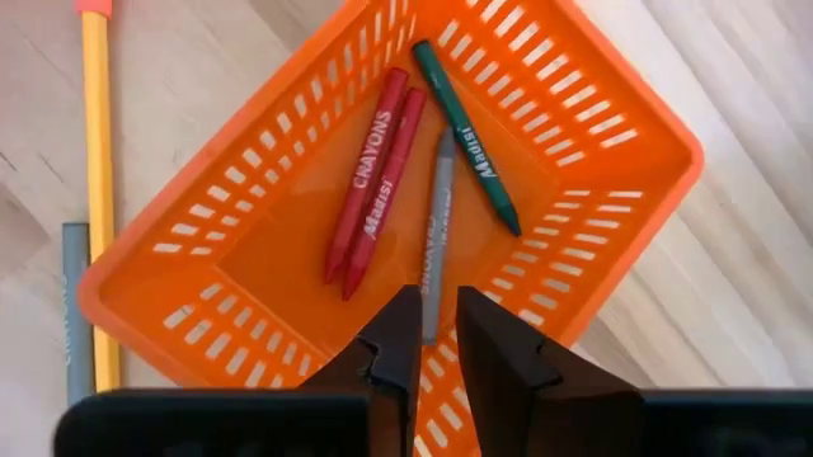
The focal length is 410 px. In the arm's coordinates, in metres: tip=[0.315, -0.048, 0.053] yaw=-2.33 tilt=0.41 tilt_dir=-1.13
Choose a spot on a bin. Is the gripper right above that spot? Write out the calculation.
Bin: pixel (610, 191)
Going straight down, the gripper lands at: (406, 279)
Error right in the image ≈ 0.076 m
Error up in the image ≈ 0.035 m
Image right, in the arm's axes = (cos(yaw), sin(yaw)) = (cos(-2.33), sin(-2.33)) = (-0.688, -0.725)
Image up, in the arm's axes = (-sin(yaw), cos(yaw)) = (0.725, -0.688)
Move = error right × image right + error up × image up = 0.076 × (-0.688, -0.725) + 0.035 × (0.725, -0.688) = (-0.027, -0.079) m
Goal = tip + move = (0.315, -0.048) + (-0.027, -0.079) = (0.288, -0.127) m
Distance to move = √((-0.027)² + (-0.079)²) = 0.083 m
Lined up (within 0.02 m)? 0.083 ≥ 0.02, so no
